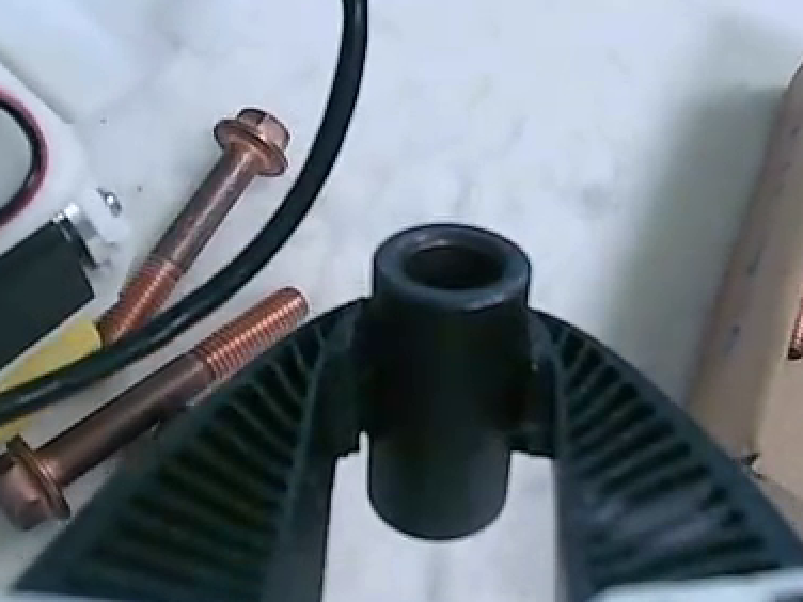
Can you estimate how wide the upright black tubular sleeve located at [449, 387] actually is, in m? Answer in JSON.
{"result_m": 0.022}
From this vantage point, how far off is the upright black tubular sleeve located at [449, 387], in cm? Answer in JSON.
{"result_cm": 11.9}
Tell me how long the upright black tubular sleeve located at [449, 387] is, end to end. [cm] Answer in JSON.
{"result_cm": 4.2}
